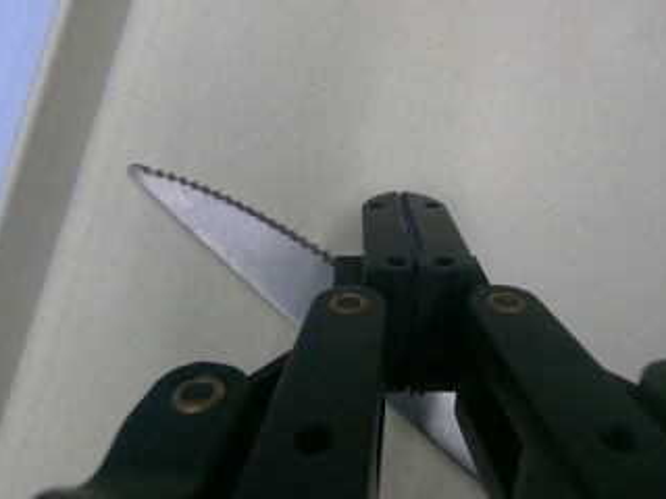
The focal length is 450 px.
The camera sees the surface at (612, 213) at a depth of 105 millimeters.
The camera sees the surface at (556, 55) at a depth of 107 millimeters.
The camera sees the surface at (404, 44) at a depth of 109 millimeters.
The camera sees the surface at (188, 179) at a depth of 112 millimeters.
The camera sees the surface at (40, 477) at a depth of 112 millimeters.
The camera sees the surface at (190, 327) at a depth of 111 millimeters.
